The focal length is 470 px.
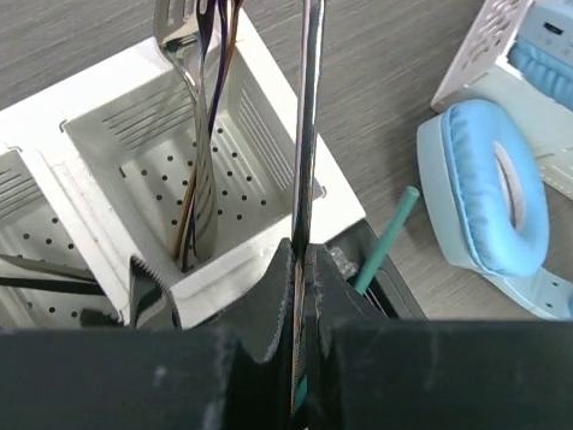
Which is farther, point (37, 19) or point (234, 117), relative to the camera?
point (37, 19)

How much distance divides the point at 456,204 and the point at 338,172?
105 millimetres

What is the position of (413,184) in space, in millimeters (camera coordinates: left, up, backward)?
(-92, 22, -337)

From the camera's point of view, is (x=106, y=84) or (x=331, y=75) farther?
(x=331, y=75)

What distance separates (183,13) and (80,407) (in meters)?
0.16

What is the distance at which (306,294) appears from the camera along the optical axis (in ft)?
0.34

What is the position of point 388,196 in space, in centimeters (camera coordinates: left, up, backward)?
(-7.3, 1.3, -33.3)

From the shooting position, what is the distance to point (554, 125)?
0.28 meters

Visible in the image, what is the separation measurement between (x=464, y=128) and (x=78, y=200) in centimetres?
20.2

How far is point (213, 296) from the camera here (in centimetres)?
18.5

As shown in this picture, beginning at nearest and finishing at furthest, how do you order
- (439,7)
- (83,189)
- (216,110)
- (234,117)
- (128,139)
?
1. (83,189)
2. (216,110)
3. (128,139)
4. (234,117)
5. (439,7)

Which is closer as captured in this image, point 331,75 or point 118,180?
point 118,180

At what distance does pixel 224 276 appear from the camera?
18.6cm

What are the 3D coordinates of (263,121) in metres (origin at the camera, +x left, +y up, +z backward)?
(0.011, 0.045, -0.224)

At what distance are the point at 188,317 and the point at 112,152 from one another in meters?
0.11

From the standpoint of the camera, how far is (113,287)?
18.0 centimetres

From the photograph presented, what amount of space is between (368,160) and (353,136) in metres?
0.02

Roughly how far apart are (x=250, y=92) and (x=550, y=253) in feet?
0.88

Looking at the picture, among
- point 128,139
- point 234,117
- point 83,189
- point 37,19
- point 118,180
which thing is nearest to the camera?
point 83,189

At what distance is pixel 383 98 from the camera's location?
338mm

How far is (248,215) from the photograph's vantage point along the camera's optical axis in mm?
300

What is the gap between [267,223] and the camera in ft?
0.99

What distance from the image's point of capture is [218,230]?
11.71 inches
